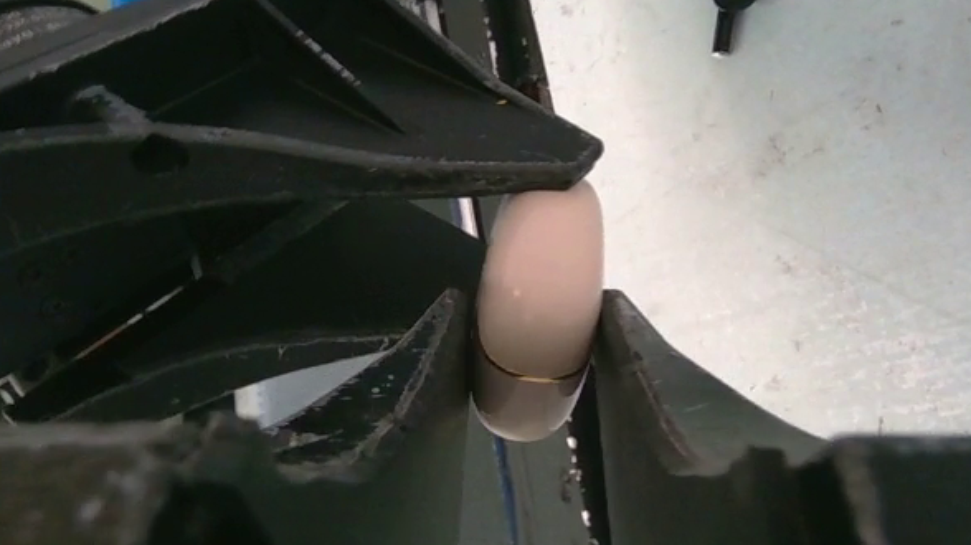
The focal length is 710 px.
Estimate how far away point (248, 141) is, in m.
0.126
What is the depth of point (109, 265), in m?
0.152
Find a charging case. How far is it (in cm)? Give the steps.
Location: (540, 270)
Opposite edges: (521, 441), (552, 192)
Size in pixels = sqrt((552 - 521)^2 + (441 - 192)^2) = 251 px
True size ≈ 4.7 cm
Depth = focal length * true size / size in pixels = 710 * 4.7 / 251 = 13.3 cm
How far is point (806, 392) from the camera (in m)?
0.236
